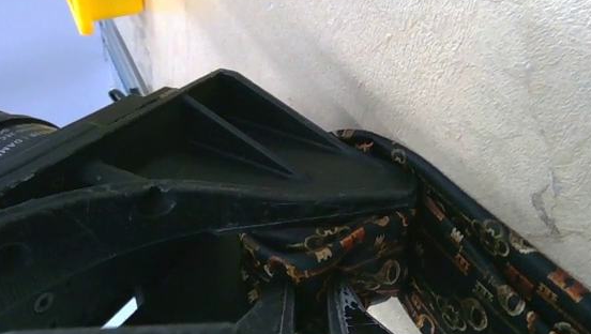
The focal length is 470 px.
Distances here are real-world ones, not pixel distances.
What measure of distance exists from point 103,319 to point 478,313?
0.384ft

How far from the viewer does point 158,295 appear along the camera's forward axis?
16.1cm

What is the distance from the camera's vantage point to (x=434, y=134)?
14.1cm

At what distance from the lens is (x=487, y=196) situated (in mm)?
128

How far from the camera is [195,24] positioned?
13.05 inches

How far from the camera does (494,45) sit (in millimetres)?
113

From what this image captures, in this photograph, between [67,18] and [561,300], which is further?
[67,18]

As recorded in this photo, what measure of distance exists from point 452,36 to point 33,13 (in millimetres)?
733

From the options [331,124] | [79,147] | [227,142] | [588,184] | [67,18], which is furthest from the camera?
[67,18]

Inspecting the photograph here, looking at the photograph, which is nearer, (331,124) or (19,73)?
(331,124)

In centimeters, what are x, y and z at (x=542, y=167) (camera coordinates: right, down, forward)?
(6.0, 0.0, 11.0)

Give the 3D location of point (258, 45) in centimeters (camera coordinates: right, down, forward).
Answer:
(-1.9, -6.3, 24.3)

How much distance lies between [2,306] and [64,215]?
0.89 inches

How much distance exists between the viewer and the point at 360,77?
168 millimetres

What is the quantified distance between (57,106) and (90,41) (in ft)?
0.437

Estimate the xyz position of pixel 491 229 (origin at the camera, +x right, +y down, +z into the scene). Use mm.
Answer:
(54, 17, 124)

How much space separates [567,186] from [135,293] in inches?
5.32

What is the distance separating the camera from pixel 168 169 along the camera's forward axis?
0.465 feet

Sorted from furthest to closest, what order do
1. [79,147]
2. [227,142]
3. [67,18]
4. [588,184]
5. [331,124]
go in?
[67,18], [331,124], [227,142], [79,147], [588,184]

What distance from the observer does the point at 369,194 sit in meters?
0.139

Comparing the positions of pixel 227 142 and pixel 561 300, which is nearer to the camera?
pixel 561 300

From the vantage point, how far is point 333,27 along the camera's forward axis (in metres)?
0.175
